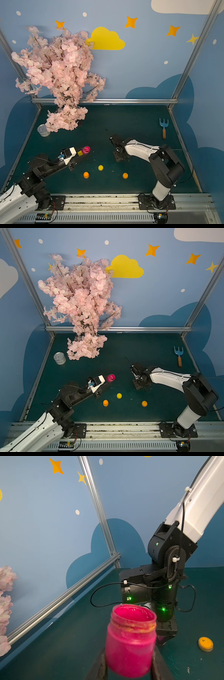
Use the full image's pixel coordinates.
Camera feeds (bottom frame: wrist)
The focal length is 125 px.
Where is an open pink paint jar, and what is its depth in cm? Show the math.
Location: (131, 640)
Endpoints: (106, 636), (154, 645)
Size in the image = sqrt((154 - 106)^2 + (645 - 636)^2) = 49 px
Physical size: about 2.8 cm
Depth = focal length * physical size / size in the image = 125 * 2.8 / 49 = 7.1 cm
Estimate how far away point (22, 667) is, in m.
0.41
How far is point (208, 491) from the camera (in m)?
0.20
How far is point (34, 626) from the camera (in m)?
0.53
